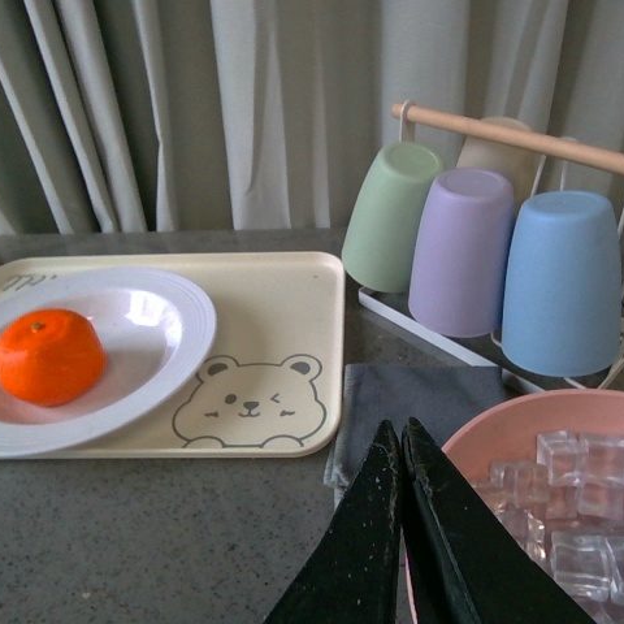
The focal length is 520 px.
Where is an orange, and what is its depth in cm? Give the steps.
Position in the image: (50, 356)
Endpoints: (26, 315), (69, 401)
Size in the image = √((69 - 26)² + (401 - 315)²) = 96 px
Actual size ≈ 7.1 cm
Depth = focal length × actual size / size in the image = 520 × 7.1 / 96 = 38.5 cm
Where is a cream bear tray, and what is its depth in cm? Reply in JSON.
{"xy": [274, 356], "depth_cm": 44.0}
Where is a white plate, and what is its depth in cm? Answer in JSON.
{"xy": [154, 319], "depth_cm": 46.6}
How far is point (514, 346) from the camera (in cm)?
35.0
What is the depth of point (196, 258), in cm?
55.9
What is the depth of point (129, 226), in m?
0.630
